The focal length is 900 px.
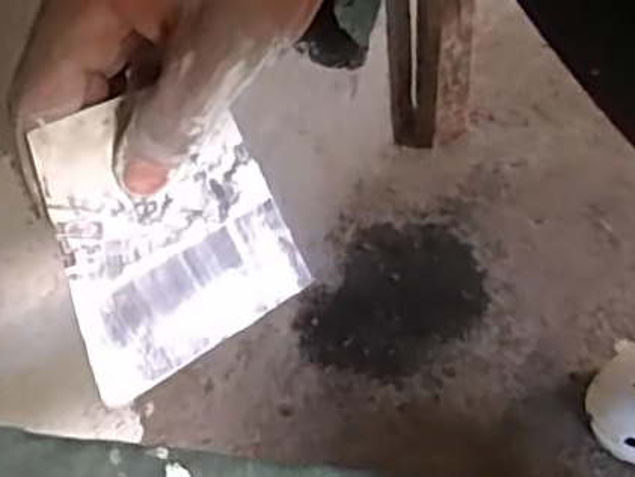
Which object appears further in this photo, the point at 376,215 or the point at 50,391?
the point at 376,215

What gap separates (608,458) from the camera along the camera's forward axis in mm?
647

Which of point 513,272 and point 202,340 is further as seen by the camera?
point 513,272

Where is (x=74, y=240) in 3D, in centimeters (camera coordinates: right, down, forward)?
(-8.2, 0.1, 30.8)

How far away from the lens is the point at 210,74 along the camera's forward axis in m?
0.29

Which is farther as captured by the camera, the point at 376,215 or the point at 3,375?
the point at 376,215

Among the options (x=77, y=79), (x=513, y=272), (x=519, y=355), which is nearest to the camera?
(x=77, y=79)

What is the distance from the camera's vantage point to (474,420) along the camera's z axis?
68.6 centimetres

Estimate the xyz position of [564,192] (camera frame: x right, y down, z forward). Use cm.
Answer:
(25.7, -4.8, 92.2)

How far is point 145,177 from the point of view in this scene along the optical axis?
31.3 cm

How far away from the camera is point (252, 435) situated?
705mm

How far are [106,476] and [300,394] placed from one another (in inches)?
19.59

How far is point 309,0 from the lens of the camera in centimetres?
29.4

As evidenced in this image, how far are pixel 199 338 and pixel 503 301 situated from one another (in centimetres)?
50.6

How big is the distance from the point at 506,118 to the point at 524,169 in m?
0.11

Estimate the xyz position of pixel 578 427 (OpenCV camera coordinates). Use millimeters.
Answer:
(197, 143, 671)

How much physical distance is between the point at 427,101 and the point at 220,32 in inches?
30.18

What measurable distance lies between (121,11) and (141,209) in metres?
0.07

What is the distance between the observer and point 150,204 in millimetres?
326

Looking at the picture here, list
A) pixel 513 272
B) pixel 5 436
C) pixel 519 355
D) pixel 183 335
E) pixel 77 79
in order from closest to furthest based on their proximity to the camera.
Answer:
pixel 5 436 → pixel 77 79 → pixel 183 335 → pixel 519 355 → pixel 513 272

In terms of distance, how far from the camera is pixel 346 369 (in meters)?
0.76

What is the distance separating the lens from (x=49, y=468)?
0.784 feet

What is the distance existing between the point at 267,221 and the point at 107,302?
0.07 metres
